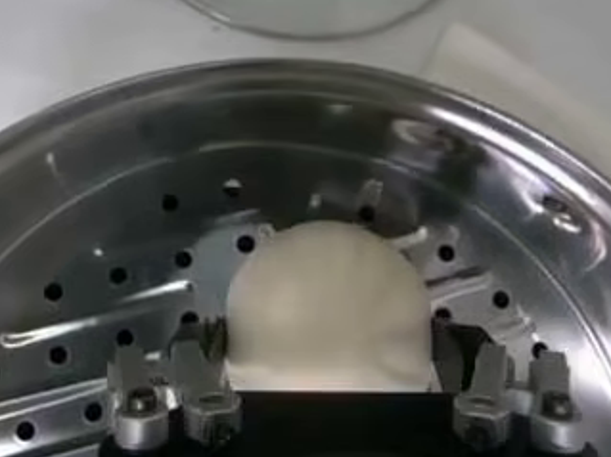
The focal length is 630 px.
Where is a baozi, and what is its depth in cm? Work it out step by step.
Pixel: (320, 308)
Endpoints: (226, 305), (429, 305)
Apparent size = 429 - 226 = 203 px
Actual size ~ 7.6 cm
Distance = focal length * actual size / apparent size = 630 * 7.6 / 203 = 23.6 cm
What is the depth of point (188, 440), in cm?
14.9
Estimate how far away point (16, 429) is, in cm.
22.6
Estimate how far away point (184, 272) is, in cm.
24.1
